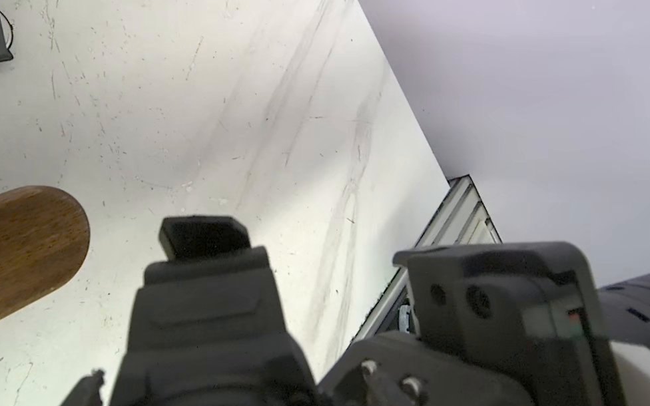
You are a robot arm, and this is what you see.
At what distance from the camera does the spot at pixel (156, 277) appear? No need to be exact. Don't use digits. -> nine centimetres
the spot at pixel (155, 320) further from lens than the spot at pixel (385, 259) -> nope
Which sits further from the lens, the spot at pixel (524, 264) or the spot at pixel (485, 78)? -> the spot at pixel (485, 78)
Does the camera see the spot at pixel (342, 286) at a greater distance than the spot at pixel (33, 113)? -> yep
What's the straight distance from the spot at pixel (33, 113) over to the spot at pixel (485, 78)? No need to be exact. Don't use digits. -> sixty-two centimetres
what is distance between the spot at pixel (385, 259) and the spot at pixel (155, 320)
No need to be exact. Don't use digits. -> forty-nine centimetres
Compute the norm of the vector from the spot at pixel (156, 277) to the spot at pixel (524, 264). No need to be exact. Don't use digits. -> nine centimetres
